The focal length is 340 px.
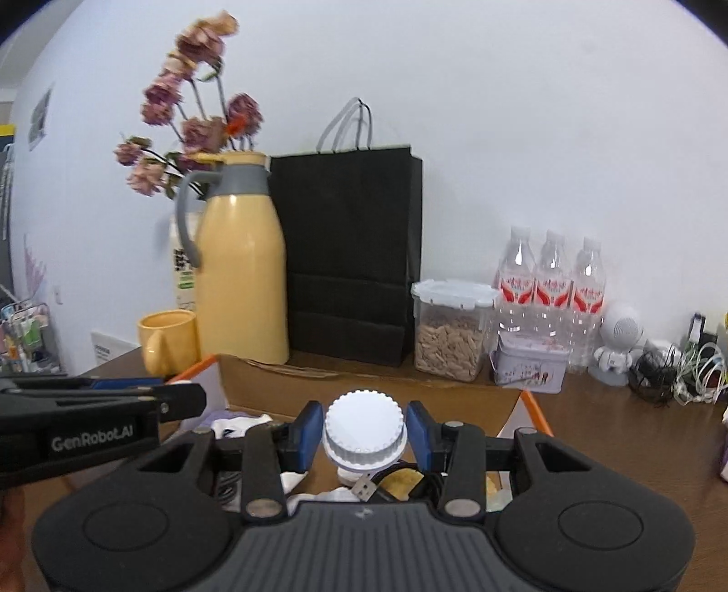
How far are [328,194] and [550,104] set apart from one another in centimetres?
42.1

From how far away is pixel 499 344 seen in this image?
1.550ft

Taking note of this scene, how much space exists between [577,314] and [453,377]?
0.760ft

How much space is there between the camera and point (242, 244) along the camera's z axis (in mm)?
413

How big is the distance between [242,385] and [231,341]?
106mm

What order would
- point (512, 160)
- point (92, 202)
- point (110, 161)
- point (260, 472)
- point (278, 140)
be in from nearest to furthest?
point (260, 472) → point (512, 160) → point (278, 140) → point (110, 161) → point (92, 202)

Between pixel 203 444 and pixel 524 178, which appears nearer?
pixel 203 444

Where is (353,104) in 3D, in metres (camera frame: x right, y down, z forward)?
(-0.022, -0.417, 0.529)

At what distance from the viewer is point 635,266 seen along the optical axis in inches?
17.78

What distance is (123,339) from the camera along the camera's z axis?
948mm

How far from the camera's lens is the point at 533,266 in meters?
0.501

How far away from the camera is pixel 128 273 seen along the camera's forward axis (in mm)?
853

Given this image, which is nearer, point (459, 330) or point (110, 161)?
point (459, 330)

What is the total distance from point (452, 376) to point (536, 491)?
43.4 cm

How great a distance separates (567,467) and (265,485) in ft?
0.242

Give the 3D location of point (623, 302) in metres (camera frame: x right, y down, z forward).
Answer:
(0.464, -0.047, 0.476)

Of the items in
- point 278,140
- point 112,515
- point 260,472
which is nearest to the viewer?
point 112,515

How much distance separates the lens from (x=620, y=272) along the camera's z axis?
46.6cm

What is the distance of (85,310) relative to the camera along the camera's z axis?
1.012 m

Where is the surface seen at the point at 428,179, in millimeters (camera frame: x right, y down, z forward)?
(109, -256, 536)

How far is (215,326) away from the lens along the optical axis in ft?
1.436

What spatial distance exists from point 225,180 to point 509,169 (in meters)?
0.445

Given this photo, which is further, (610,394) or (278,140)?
(278,140)
